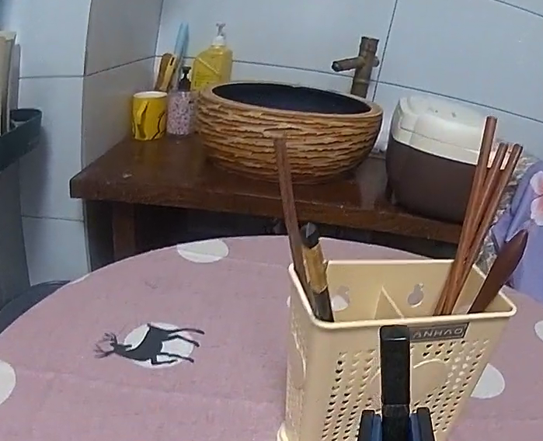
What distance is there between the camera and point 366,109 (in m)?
1.025

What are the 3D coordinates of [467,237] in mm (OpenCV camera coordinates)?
(140, 10, 323)

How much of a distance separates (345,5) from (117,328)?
978mm

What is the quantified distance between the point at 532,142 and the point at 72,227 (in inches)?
47.57

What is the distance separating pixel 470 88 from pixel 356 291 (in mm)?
1043

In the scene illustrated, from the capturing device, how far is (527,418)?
0.382m

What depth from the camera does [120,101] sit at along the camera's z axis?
3.440 ft

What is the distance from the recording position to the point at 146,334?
47.1 cm

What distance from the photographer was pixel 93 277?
55.9cm

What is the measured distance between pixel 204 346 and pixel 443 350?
10.14 inches

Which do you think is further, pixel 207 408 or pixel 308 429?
pixel 207 408

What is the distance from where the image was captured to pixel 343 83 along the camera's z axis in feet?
3.958

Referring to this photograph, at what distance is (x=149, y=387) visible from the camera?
404 mm

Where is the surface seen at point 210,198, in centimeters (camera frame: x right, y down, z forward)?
(-10.9, -4.1, 85.2)

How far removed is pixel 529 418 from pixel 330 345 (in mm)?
276

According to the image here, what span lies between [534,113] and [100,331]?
1217 mm

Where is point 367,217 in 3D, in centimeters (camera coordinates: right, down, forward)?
(16.8, -0.7, 83.5)

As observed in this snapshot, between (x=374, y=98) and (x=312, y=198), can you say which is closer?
(x=312, y=198)

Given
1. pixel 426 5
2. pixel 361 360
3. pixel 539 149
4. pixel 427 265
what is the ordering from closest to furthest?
1. pixel 361 360
2. pixel 427 265
3. pixel 426 5
4. pixel 539 149

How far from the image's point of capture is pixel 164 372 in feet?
1.390

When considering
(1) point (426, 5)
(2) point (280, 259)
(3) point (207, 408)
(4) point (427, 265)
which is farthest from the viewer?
(1) point (426, 5)

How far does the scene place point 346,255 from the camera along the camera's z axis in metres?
0.664

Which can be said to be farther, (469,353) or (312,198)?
(312,198)
